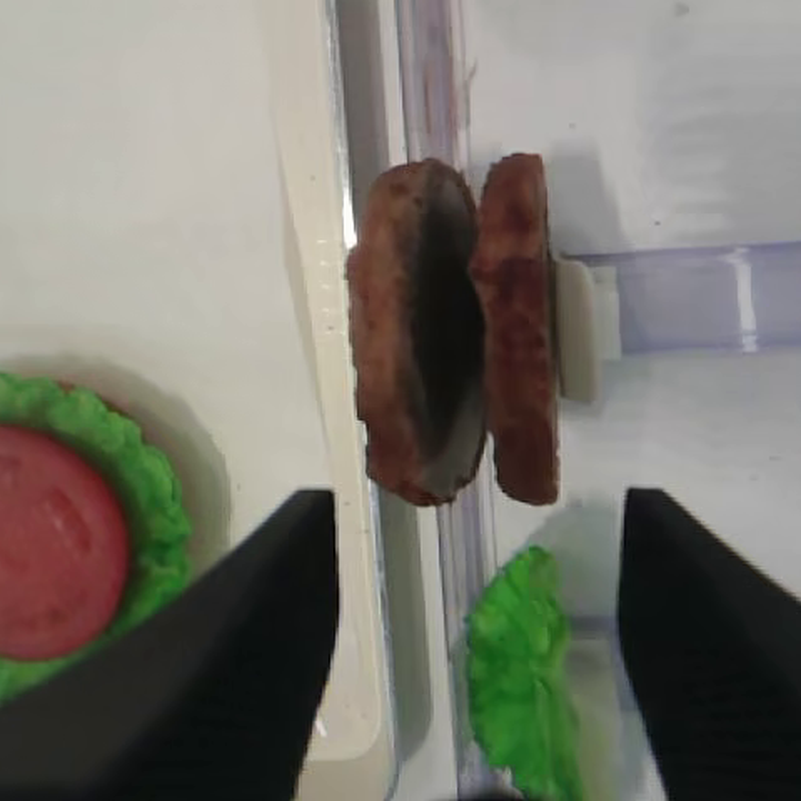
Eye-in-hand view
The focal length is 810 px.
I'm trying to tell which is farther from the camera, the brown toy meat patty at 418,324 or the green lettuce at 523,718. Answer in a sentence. My answer is the green lettuce.
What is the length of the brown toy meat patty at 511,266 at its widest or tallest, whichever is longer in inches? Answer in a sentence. I'd put the brown toy meat patty at 511,266 at 3.3 in.
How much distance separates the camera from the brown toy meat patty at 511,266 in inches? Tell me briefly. Roughly 6.9 in from the viewpoint.
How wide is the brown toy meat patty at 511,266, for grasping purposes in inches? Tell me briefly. 0.6 in, roughly.
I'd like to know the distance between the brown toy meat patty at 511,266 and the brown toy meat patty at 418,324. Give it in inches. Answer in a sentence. They're about 1.1 in apart.
